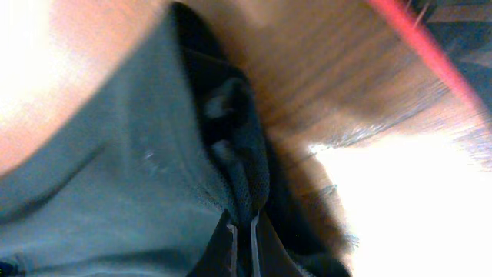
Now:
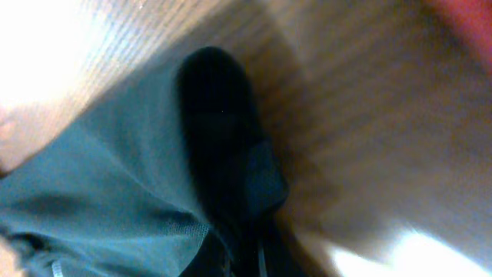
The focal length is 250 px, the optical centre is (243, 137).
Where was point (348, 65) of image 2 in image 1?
[317, 30]
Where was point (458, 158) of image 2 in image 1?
[388, 79]
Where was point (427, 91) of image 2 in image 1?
[365, 40]
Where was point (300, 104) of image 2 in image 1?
[288, 62]
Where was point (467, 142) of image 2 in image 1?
[391, 68]
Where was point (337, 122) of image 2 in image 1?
[313, 70]
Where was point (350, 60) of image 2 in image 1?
[318, 27]
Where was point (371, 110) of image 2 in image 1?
[334, 58]
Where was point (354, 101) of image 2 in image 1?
[323, 53]
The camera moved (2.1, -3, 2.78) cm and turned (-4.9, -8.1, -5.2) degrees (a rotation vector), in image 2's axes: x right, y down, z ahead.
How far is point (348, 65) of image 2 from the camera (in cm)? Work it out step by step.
Match in image 1: (317, 30)
Lens distortion: small
Without the rotation = (317, 30) rotated by (4.9, 8.1, 5.2) degrees = (373, 6)
Parallax in y = 6 - 65 = -59 px
Pixels from centre = 6 - 137 = -131 px
Depth = (focal length * move down - pixels from centre * move ahead) / parallax = (250 * (-3) - (-131) * 2.78) / (-59) = (-750 - (-364.18)) / (-59) = -385.82 / (-59) = 6.5 cm
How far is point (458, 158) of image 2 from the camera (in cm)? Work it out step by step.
Match in image 1: (388, 79)
Lens distortion: small
Without the rotation = (388, 79) rotated by (4.9, 8.1, 5.2) degrees = (451, 66)
Parallax in y = 66 - 158 = -92 px
Pixels from centre = 66 - 137 = -71 px
Depth = (focal length * move down - pixels from centre * move ahead) / parallax = (250 * (-3) - (-71) * 2.78) / (-92) = (-750 - (-197.38)) / (-92) = -552.62 / (-92) = 6.0 cm
